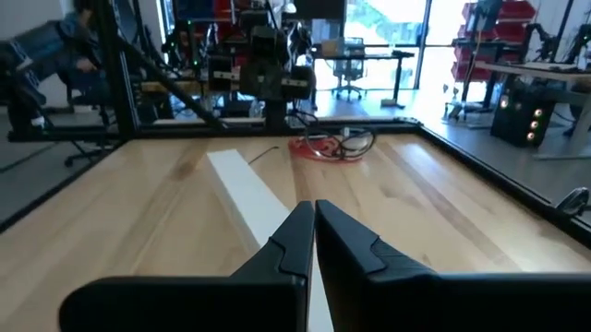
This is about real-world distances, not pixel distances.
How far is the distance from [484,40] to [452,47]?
1.612 ft

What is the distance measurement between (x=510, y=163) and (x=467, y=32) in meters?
1.82

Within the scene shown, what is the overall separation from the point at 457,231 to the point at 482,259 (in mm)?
59

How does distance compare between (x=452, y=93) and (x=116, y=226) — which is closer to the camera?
(x=116, y=226)

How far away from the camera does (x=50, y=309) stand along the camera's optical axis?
0.29 m

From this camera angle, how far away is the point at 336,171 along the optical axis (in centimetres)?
59.3

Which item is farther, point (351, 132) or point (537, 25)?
point (537, 25)

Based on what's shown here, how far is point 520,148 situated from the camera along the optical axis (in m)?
3.02

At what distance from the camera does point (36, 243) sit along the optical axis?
0.38 metres

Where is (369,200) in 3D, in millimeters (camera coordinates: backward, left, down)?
(-493, -121, 56)

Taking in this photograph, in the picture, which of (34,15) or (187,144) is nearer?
(187,144)

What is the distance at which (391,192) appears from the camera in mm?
516

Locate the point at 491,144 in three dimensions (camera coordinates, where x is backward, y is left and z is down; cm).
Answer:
(-311.8, -205.4, -23.4)

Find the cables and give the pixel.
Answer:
(333, 146)

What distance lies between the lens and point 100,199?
49.2 centimetres

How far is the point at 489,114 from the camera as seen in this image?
378.7 centimetres

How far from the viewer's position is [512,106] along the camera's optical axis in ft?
10.09

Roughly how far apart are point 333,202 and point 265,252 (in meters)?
0.43
